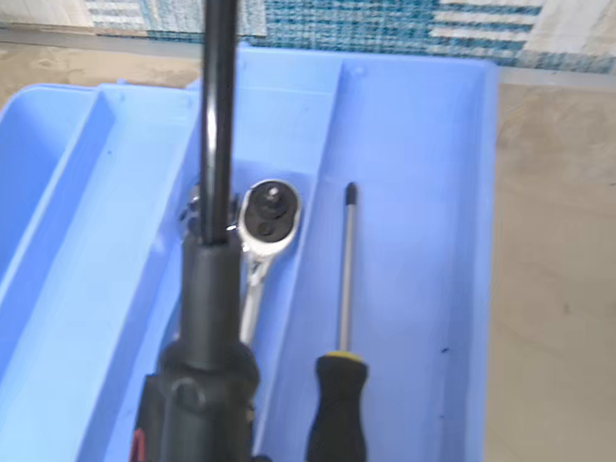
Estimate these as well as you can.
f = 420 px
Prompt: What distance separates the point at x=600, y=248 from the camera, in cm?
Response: 30.8

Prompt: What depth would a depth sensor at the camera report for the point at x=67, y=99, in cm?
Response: 28.4

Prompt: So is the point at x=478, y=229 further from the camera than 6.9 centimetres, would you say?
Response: yes

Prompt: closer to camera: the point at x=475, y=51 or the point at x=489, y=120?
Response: point at x=489, y=120

